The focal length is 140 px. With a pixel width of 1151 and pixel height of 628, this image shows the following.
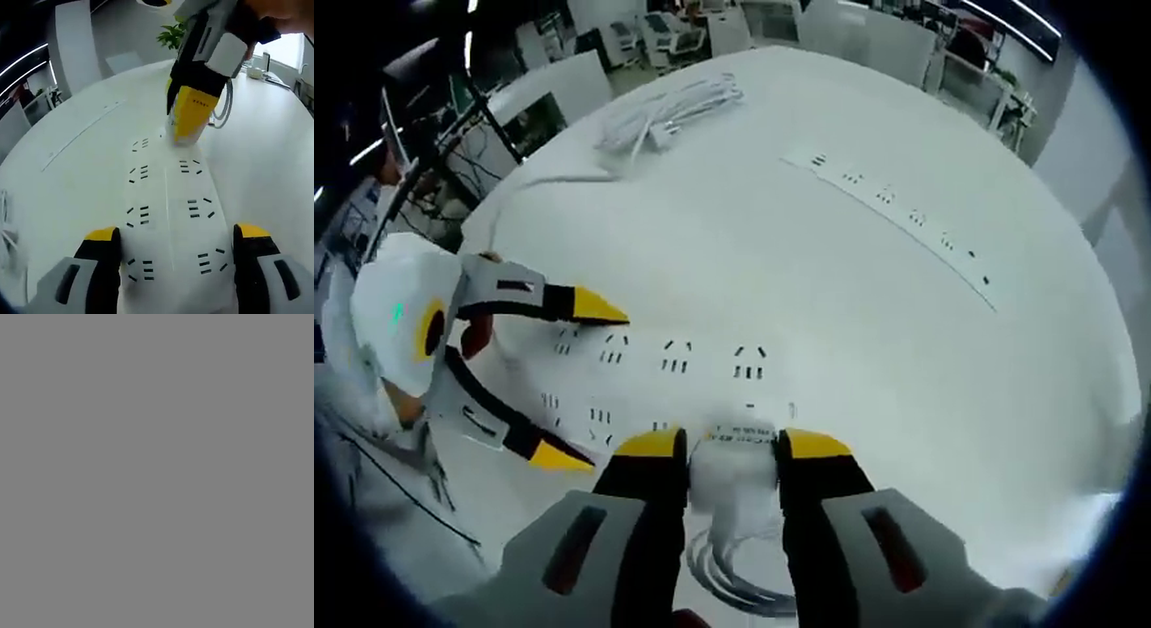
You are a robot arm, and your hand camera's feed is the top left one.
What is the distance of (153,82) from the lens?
48.8 cm

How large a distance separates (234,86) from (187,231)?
500 mm

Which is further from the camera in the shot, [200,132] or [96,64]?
[96,64]

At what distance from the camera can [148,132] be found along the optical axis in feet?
0.79

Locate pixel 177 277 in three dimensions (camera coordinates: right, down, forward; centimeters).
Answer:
(1.1, 8.0, 6.5)

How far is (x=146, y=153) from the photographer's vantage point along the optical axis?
15.6 centimetres

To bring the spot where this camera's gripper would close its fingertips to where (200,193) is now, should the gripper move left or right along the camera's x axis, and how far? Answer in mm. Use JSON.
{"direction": "right", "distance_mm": 25}

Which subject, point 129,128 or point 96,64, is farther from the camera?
point 96,64

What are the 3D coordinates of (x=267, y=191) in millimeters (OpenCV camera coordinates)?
(132, 41, 124)

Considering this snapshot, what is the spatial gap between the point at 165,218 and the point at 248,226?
6.4cm

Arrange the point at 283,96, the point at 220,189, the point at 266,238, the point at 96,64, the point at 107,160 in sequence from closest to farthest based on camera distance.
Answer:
the point at 266,238 < the point at 220,189 < the point at 107,160 < the point at 283,96 < the point at 96,64

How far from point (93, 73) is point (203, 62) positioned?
2.76 meters

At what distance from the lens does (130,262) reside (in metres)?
0.08

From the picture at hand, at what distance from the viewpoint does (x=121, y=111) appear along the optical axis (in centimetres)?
32.6

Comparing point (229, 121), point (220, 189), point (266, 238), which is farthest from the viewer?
point (229, 121)

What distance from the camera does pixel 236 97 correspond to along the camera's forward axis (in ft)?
1.04

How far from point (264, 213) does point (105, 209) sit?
181 millimetres

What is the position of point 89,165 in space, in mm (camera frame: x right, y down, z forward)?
(-110, 12, 206)

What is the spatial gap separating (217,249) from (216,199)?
0.147ft

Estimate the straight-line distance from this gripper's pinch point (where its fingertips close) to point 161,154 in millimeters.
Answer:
64

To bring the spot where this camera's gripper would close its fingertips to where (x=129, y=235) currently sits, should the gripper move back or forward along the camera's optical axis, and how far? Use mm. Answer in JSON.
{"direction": "back", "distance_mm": 28}

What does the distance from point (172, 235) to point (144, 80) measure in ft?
1.93

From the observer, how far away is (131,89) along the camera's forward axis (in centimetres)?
45.5

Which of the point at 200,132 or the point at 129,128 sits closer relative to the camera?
the point at 200,132

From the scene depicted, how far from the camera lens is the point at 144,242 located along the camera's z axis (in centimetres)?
8.7

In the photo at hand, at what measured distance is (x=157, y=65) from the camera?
2.896 feet

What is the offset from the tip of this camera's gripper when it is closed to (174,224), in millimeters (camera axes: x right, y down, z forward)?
(0, -7, -30)
